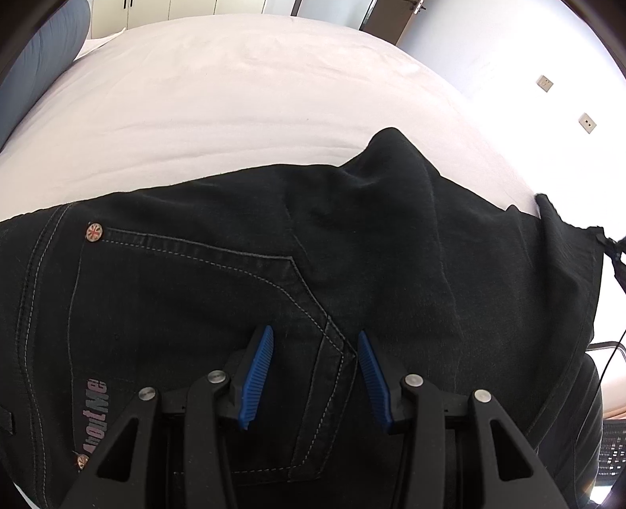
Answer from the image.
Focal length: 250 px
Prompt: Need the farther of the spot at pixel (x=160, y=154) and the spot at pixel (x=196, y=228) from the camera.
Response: the spot at pixel (x=160, y=154)

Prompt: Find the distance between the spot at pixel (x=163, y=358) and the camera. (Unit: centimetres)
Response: 12.2 cm

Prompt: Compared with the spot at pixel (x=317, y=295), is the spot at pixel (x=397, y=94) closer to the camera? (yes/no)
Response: no

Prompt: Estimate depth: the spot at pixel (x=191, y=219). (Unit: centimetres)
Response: 15.6 cm

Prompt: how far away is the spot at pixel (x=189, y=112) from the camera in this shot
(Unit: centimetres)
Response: 28.4 cm

